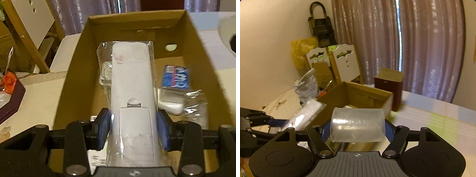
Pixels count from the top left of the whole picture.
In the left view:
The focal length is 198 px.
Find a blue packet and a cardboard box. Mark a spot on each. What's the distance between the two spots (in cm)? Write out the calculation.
Blue packet: at (176, 77), depth ≈ 36.8 cm
Cardboard box: at (202, 66), depth ≈ 30.5 cm
Gap in the image plane ≈ 3.7 cm
Depth gap = 36.8 - 30.5 = 6.3 cm
Total distance = √(gap in the image plane² + depth gap²) = √(3.7² + 6.3²) = 7.3 cm
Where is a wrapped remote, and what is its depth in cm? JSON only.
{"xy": [132, 82], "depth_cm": 16.8}
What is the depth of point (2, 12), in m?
0.74
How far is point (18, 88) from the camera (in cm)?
77.3
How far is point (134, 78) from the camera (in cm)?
17.2
